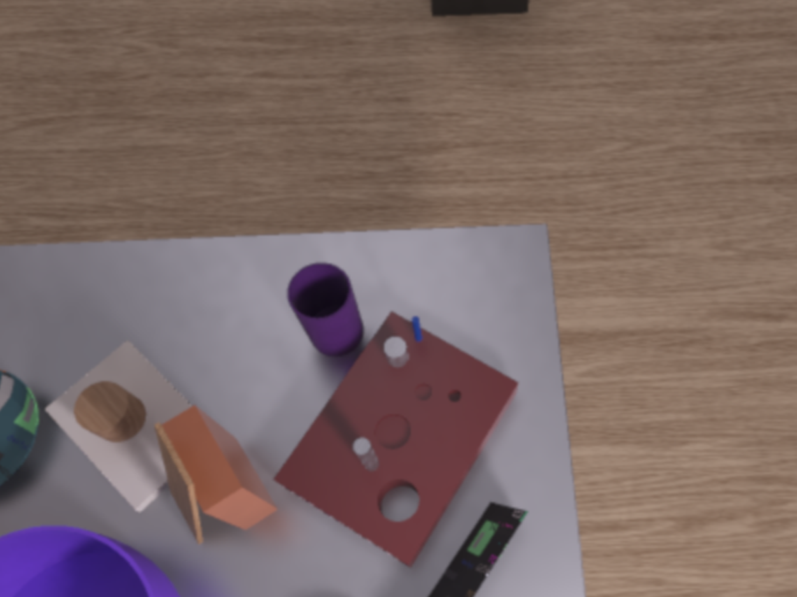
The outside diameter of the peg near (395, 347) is 2 centimeters.
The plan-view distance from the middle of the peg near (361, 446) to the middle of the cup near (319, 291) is 16 centimeters.
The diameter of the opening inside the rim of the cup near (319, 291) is 6 centimeters.
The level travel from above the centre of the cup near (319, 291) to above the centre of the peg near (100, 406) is 23 centimeters.
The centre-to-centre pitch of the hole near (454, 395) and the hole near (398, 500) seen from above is 11 centimeters.
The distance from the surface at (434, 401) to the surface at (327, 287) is 16 centimeters.
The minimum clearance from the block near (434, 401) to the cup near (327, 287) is 2 centimeters.
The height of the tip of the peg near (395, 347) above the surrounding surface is 3 centimeters.
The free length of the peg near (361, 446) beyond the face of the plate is 7 centimeters.
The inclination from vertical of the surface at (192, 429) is 90°.
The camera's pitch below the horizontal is 64°.
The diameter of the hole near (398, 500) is 4 centimeters.
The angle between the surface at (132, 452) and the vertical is 90°.
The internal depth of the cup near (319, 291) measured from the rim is 9 centimeters.
